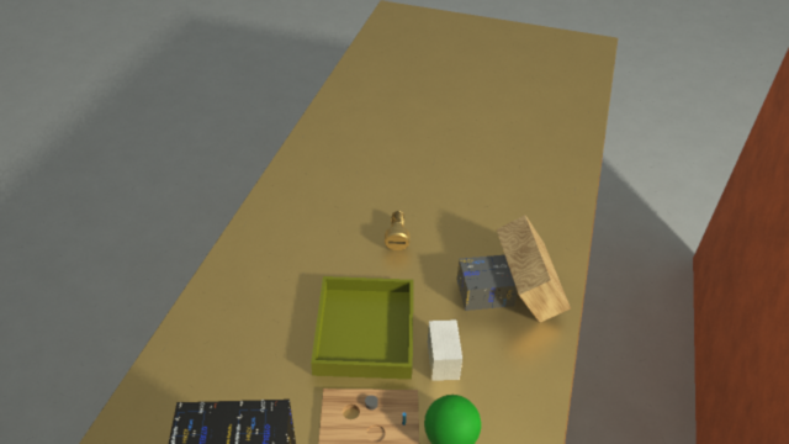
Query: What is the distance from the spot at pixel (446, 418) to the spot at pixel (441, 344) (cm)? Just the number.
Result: 11.8
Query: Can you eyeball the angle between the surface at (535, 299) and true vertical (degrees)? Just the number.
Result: 0
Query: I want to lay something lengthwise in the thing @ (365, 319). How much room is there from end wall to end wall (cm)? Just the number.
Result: 13.7
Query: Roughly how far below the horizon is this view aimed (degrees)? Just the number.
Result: 44
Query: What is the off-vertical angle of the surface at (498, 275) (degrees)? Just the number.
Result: 90
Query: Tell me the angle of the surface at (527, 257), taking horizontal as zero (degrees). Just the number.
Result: 32
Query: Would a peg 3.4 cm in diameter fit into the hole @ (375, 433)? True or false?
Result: false
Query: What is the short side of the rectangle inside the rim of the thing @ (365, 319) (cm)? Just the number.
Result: 11.8
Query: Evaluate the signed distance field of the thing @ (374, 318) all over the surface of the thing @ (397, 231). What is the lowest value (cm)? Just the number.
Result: 8.0
